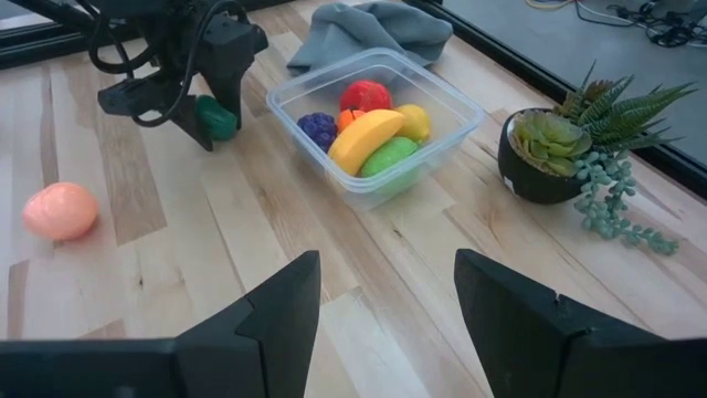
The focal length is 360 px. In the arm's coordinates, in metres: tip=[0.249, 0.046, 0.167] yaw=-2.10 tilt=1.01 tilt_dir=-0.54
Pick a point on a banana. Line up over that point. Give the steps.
Banana: at (377, 126)
Spot straight below the gripper: (364, 385)
Error right in the image: about 0.012 m
Error up in the image: about 0.205 m
Image right, in the arm's axes = (cos(yaw), sin(yaw)) = (cos(-2.10), sin(-2.10)) = (-0.505, -0.863)
Image up, in the arm's axes = (-sin(yaw), cos(yaw)) = (0.863, -0.505)
Move = error right * image right + error up * image up = 0.012 * (-0.505, -0.863) + 0.205 * (0.863, -0.505) = (0.171, -0.114) m
Target = tip + move = (0.249, 0.046) + (0.171, -0.114) = (0.420, -0.068) m
Distance to move = sqrt(0.171^2 + (-0.114)^2) = 0.206 m
Lined up before the move (within 0.02 m)? 0.206 >= 0.02, so no
